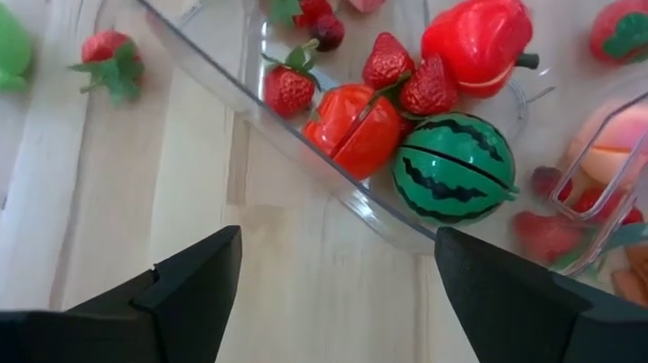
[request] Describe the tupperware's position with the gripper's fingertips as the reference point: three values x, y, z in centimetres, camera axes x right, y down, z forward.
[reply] (17.2, -6.9, 13.1)
